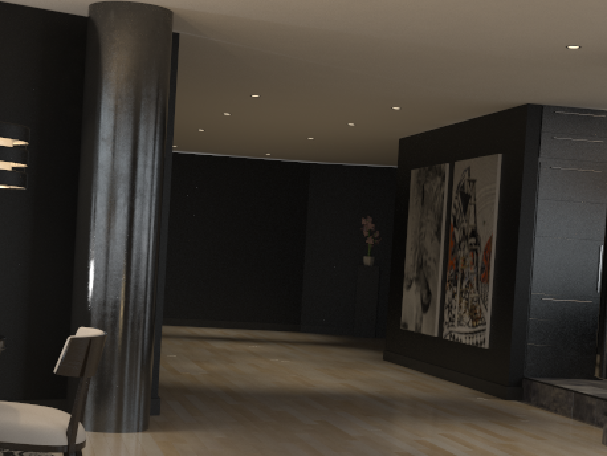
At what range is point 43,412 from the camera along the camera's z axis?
5081 millimetres

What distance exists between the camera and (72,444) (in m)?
4.97

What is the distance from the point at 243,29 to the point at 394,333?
6.75 m

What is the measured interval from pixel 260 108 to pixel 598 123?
135 inches

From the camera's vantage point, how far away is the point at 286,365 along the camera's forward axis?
12909mm

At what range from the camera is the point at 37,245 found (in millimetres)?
7755

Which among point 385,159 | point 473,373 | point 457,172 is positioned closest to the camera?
point 473,373

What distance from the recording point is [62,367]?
15.9 feet

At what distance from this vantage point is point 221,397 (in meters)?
9.63

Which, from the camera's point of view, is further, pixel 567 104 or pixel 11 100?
pixel 567 104

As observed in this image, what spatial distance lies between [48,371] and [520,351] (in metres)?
4.83

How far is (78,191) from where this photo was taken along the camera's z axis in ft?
24.8

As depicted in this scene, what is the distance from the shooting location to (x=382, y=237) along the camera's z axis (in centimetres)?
1882

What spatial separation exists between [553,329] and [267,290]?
27.2ft

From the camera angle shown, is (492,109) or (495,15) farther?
(492,109)

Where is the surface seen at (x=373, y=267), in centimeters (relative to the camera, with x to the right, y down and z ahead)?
(109, 62, 1854)

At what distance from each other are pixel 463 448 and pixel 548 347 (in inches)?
135

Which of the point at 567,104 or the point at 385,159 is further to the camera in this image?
the point at 385,159

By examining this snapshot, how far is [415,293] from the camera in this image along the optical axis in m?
13.4

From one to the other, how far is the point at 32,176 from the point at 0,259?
1.93 ft

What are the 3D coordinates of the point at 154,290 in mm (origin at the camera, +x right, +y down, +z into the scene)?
(-972, 411, 7575)

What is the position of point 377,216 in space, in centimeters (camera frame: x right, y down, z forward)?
(117, -17, 1882)

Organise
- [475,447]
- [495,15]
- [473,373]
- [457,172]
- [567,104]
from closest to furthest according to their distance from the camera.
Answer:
[495,15] → [475,447] → [567,104] → [473,373] → [457,172]
